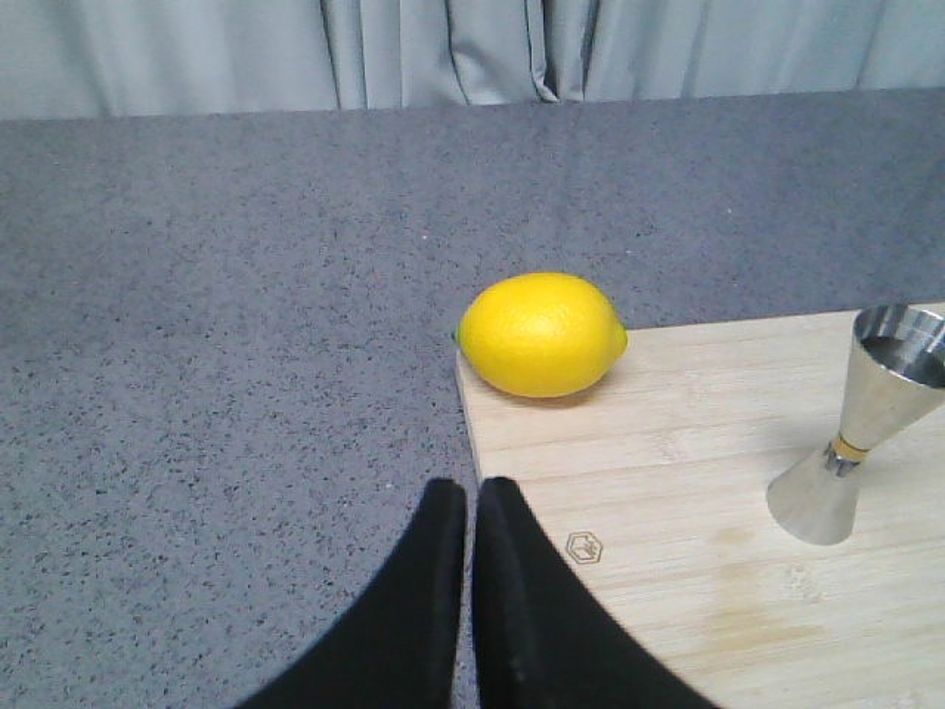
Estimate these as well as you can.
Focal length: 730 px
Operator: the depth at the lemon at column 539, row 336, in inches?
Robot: ~14.4 inches.
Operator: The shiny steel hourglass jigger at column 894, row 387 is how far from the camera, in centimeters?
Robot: ~27.8 centimeters.
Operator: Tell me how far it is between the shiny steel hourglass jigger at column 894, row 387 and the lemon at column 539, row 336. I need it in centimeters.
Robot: ~15.4 centimeters.
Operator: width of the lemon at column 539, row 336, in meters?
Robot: ~0.075 meters.
